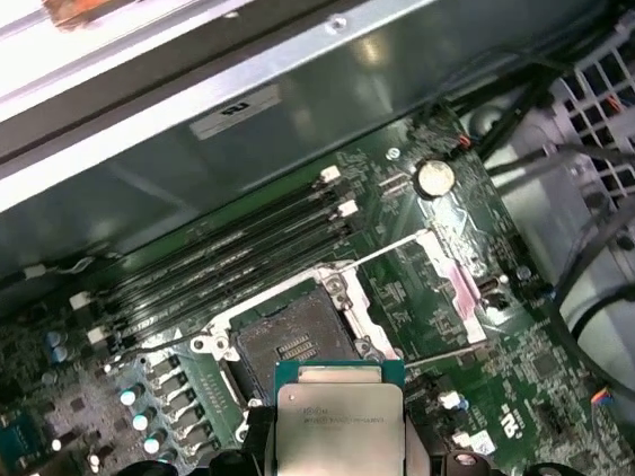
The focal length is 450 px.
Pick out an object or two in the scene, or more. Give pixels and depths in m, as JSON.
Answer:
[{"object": "thin silvery cpu cover", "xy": [457, 289], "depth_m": 0.252}, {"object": "small flat square cpu", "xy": [341, 435], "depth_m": 0.148}]

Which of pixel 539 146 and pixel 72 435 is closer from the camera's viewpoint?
pixel 72 435

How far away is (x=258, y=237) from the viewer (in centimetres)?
24.8

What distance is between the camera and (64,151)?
0.103m

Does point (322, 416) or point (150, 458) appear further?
point (150, 458)

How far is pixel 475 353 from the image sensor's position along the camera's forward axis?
250 millimetres

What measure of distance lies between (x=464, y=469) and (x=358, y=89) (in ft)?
0.452

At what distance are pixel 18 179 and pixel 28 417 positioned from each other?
200mm

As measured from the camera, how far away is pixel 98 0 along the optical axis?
0.886 ft

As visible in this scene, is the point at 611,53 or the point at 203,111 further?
the point at 611,53

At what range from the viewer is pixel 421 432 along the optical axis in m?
0.128

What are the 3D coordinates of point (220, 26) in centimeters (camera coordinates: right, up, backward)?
(-2.3, 4.9, -10.4)

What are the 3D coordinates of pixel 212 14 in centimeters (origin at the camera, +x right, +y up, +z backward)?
(-6.5, 13.9, -27.9)

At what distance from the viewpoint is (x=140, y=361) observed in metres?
0.245

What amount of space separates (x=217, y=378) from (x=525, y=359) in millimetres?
174

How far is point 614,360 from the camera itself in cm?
26.6

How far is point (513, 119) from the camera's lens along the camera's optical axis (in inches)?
10.58

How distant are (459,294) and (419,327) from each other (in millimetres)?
29
